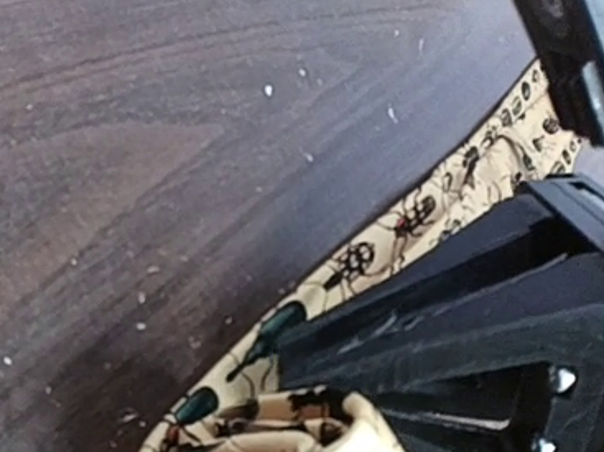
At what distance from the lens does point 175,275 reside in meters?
0.134

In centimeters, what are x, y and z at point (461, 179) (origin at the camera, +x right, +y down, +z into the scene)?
(7.1, -2.1, 23.9)

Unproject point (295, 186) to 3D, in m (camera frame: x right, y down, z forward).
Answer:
(-0.002, -0.012, 0.173)

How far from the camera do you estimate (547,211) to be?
13.6cm

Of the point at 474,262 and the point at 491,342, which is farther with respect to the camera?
the point at 474,262

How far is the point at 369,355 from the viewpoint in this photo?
0.114 m

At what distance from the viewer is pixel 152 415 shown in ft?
0.386

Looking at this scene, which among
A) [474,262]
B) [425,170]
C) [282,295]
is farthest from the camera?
[425,170]

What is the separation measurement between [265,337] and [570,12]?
107 mm

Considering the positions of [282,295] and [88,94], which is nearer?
[88,94]

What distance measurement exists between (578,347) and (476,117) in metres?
0.206

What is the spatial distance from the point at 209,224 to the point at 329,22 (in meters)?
0.116

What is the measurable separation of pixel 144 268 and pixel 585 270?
10.0 centimetres

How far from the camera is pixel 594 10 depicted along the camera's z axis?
86mm

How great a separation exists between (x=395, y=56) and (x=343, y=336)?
0.159m

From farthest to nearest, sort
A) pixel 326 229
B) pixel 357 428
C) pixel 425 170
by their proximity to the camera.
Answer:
1. pixel 425 170
2. pixel 326 229
3. pixel 357 428

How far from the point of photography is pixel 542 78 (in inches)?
15.03

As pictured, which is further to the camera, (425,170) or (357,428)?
(425,170)

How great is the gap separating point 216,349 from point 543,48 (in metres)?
0.107

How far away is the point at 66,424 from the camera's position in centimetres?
10.4

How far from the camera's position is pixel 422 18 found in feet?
0.918

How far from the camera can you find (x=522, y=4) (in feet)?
0.372

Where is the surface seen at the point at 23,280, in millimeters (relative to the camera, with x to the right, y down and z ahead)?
(-59, 10, 108)
